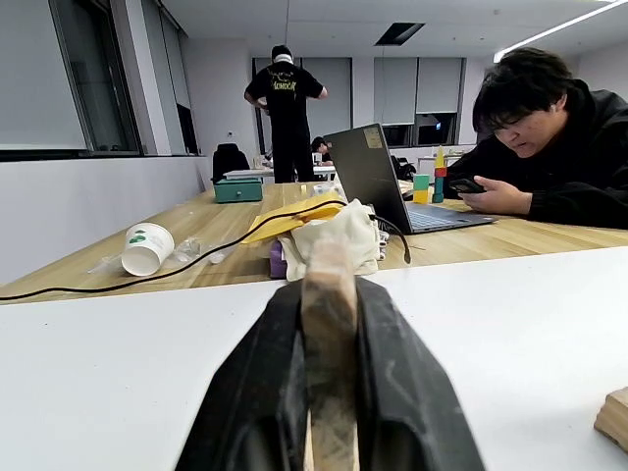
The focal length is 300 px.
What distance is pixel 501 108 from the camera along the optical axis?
65.1cm

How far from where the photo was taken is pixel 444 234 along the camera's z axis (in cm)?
53.9

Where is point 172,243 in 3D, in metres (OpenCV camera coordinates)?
(-0.244, -0.023, 0.481)

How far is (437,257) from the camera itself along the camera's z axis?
42.2cm

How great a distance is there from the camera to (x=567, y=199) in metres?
0.593

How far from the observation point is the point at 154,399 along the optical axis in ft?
0.611

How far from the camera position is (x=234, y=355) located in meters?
0.064

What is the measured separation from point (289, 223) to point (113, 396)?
281mm

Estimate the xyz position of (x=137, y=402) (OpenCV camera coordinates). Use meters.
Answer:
(-0.115, 0.089, 0.184)

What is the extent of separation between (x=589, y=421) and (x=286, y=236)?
0.329 m

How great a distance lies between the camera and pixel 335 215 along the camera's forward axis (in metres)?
0.404

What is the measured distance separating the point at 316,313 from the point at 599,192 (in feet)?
2.435

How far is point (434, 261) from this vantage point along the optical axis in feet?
1.335

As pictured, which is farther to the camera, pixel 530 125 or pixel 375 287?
pixel 530 125

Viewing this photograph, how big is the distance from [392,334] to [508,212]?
738 mm

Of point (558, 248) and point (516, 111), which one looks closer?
point (558, 248)

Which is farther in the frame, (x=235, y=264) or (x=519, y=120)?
(x=519, y=120)

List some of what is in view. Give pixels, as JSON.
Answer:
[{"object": "wooden leg", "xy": [328, 258]}]
